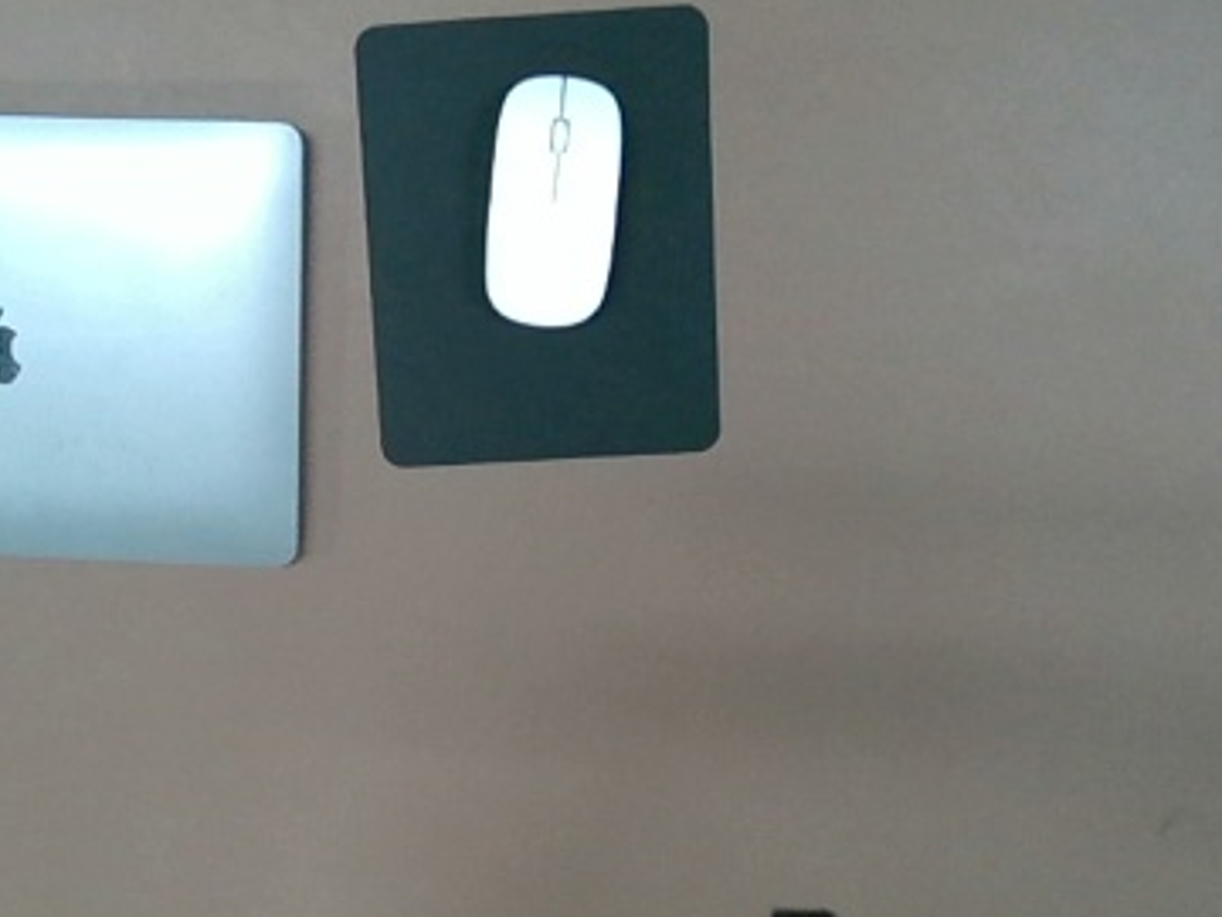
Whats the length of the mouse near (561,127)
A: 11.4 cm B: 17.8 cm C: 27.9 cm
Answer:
A: 11.4 cm
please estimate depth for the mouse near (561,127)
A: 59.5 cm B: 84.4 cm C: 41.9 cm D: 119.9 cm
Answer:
A: 59.5 cm
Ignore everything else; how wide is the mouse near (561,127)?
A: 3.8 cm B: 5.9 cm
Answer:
B: 5.9 cm
